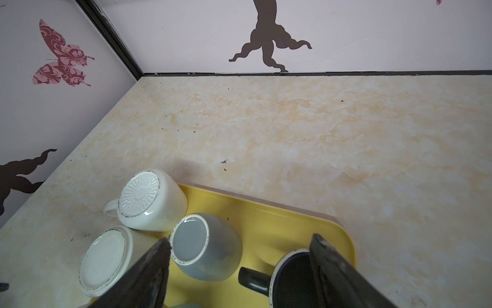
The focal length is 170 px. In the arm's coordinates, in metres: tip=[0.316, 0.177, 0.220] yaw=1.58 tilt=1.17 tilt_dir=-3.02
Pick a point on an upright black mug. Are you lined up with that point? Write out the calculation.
Upright black mug: pixel (292, 274)
Where the gripper would land if lowered straight down: (268, 273)
Offset right in the image: about 0.025 m
Offset up in the image: about -0.002 m
Image right, in the arm's axes = (cos(yaw), sin(yaw)) = (cos(1.58), sin(1.58)) = (-0.009, 1.000)
Image up, in the arm's axes = (-sin(yaw), cos(yaw)) = (-1.000, -0.009)
Move = offset right * image right + offset up * image up = 0.025 * (-0.009, 1.000) + (-0.002) * (-1.000, -0.009) = (0.002, 0.025) m
New position = tip + move = (0.316, 0.177) + (0.002, 0.025) = (0.318, 0.202) m
Distance to move = sqrt(0.002^2 + 0.025^2) = 0.025 m
Lined up (within 0.02 m)? 0.025 >= 0.02, so no
